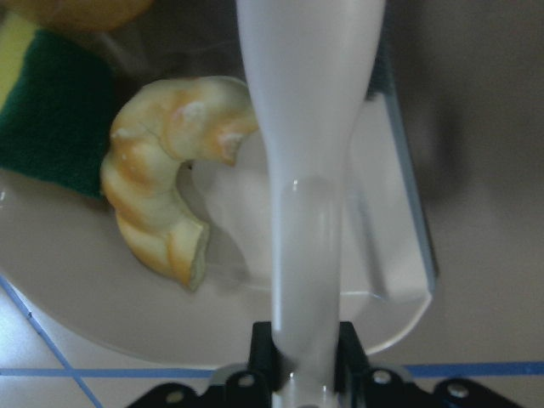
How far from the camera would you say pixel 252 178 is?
0.182 meters

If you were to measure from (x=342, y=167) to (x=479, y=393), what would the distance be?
7.3 cm

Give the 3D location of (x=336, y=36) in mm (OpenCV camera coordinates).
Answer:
(16, -44, 106)

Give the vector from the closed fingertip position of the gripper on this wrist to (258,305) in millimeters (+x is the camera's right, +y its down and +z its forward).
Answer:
(-21, -2, 60)

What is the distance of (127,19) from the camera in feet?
0.552

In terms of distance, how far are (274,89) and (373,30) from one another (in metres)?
0.033

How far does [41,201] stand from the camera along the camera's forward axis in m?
0.233

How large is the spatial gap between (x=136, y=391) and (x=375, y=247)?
25.3cm

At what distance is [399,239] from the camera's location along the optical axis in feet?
0.602

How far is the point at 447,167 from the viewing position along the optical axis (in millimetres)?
160

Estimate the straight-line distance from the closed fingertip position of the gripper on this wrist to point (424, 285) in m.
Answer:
0.071

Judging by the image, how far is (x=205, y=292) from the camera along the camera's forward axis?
22.4 cm

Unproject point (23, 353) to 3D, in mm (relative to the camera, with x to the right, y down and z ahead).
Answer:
(-229, 137, 352)

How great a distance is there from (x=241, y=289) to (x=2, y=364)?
313 millimetres

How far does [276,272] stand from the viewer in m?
0.132

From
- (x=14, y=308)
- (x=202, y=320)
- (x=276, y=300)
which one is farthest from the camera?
(x=14, y=308)

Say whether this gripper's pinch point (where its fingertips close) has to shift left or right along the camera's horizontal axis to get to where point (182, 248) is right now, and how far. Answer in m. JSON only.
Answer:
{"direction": "left", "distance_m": 0.060}

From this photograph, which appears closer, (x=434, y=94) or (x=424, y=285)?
(x=434, y=94)

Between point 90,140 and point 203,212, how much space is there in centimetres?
6.8

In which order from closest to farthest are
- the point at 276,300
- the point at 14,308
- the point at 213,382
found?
the point at 213,382 < the point at 276,300 < the point at 14,308

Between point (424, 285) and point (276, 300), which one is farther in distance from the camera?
point (424, 285)

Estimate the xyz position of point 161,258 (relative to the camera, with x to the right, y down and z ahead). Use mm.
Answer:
(-62, 31, 211)

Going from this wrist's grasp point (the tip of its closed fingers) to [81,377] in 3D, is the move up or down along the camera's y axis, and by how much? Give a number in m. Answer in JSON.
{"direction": "down", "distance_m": 0.095}

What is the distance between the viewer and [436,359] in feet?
0.697

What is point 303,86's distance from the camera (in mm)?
111
